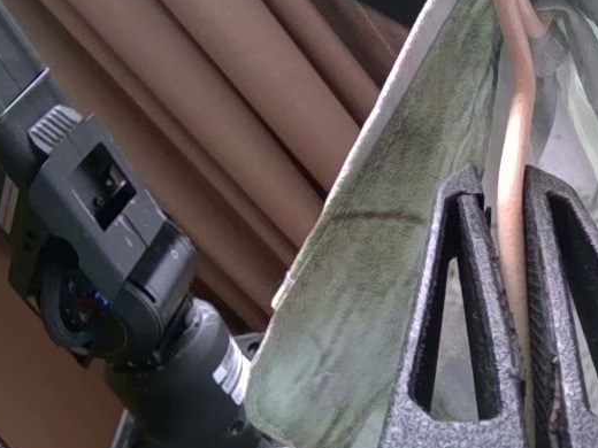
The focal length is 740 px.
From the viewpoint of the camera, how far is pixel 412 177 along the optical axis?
139 mm

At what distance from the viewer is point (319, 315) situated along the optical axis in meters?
0.149

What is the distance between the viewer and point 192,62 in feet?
3.702

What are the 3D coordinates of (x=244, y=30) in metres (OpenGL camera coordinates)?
(-0.072, 0.275, -1.089)

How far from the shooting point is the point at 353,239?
5.62 inches

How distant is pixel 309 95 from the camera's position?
116.6 cm

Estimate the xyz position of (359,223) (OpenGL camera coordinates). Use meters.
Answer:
(0.012, 0.000, -0.142)

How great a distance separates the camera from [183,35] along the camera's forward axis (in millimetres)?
1112

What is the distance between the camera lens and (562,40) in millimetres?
144

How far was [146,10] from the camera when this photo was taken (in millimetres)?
1077

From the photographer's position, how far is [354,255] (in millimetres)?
144

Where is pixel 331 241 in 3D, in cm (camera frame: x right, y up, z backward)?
(0.7, -0.3, -14.3)
